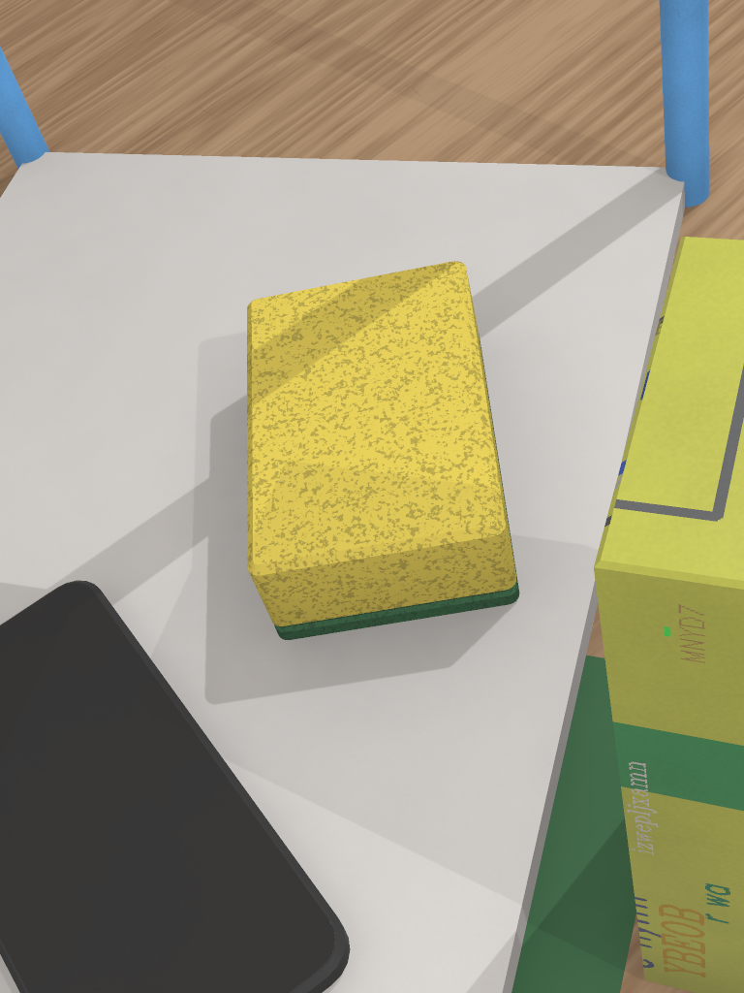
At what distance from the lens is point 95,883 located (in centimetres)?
32.9

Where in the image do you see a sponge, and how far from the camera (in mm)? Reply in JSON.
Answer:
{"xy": [373, 456], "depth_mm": 361}

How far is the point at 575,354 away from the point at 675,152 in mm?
84

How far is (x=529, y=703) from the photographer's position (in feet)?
1.134

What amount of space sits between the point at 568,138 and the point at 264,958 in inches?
12.46

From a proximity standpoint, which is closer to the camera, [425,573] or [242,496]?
[425,573]

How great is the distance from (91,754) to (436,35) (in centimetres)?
33.9

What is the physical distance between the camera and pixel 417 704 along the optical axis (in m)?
0.352

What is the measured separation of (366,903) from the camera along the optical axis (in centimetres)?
32.2

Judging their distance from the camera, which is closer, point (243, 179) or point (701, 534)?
point (701, 534)

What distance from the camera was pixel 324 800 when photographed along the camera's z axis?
0.340 meters

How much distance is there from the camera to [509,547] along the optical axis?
34.7 centimetres

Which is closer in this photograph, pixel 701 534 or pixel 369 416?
pixel 701 534

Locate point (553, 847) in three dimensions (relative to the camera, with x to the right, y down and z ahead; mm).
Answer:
(44, 86, 332)

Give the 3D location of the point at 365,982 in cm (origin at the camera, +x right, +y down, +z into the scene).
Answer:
(-0.1, 11.1, 31.0)

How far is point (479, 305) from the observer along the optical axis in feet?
1.435

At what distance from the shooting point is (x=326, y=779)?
0.344 metres

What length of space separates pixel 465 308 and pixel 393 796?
139mm
